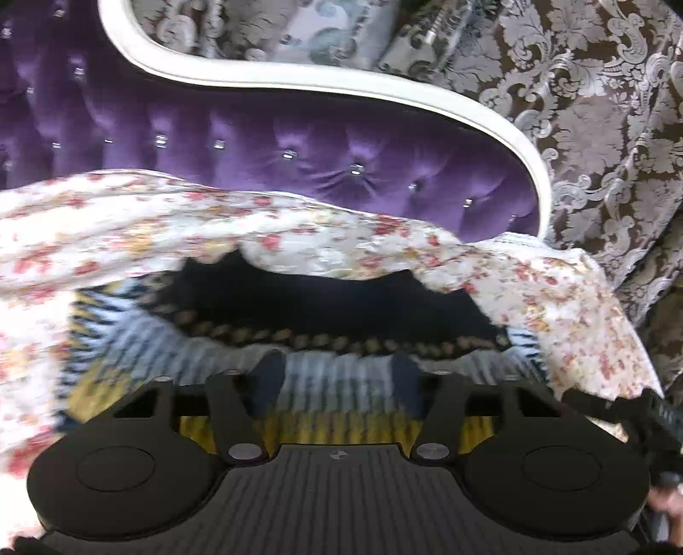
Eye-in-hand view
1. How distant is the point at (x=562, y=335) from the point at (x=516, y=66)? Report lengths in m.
about 0.391 meters
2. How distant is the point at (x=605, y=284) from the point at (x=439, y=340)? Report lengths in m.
about 0.563 meters
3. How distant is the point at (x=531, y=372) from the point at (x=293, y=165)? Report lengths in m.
about 0.367 meters
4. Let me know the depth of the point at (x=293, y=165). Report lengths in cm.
about 39.2 centimeters
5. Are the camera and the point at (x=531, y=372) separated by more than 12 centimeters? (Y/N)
Y
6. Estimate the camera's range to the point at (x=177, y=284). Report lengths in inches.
about 8.7 inches
